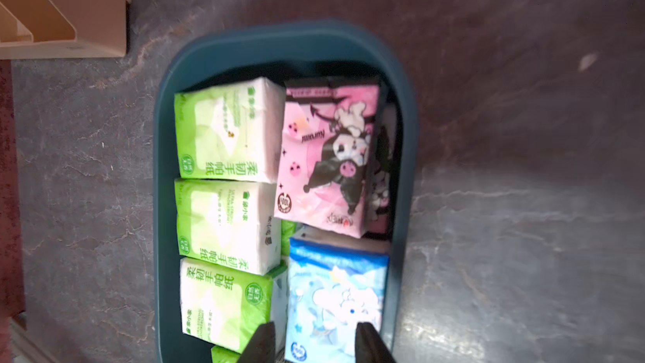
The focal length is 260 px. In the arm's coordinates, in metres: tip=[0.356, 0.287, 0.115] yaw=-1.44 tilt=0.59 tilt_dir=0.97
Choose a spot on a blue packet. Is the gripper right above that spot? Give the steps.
Blue packet: at (337, 278)
Spot straight below the gripper: (349, 290)
Error right in the picture ≈ -0.006 m
Error up in the picture ≈ 0.005 m
Picture right, in the arm's axes = (cos(yaw), sin(yaw)) = (cos(-1.44), sin(-1.44)) = (0.130, -0.991)
Picture up, in the arm's axes = (-sin(yaw), cos(yaw)) = (0.991, 0.130)
Move = error right × picture right + error up × picture up = -0.006 × (0.130, -0.991) + 0.005 × (0.991, 0.130) = (0.004, 0.007) m
Target = tip + move = (0.356, 0.287) + (0.004, 0.007) = (0.360, 0.294) m
Distance to move = √(0.004² + 0.007²) = 0.008 m
Lined up (within 0.02 m)? 0.008 < 0.02, so yes
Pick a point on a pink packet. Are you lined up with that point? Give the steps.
Pink packet: at (330, 116)
Spot straight below the gripper: (349, 290)
Error right in the picture ≈ -0.011 m
Error up in the picture ≈ 0.081 m
Picture right, in the arm's axes = (cos(yaw), sin(yaw)) = (cos(-1.44), sin(-1.44)) = (0.130, -0.991)
Picture up, in the arm's axes = (-sin(yaw), cos(yaw)) = (0.991, 0.130)
Move = error right × picture right + error up × picture up = -0.011 × (0.130, -0.991) + 0.081 × (0.991, 0.130) = (0.079, 0.021) m
Target = tip + move = (0.356, 0.287) + (0.079, 0.021) = (0.435, 0.308) m
Distance to move = √(0.079² + 0.021²) = 0.082 m
Lined up (within 0.02 m)? 0.082 ≥ 0.02, so no
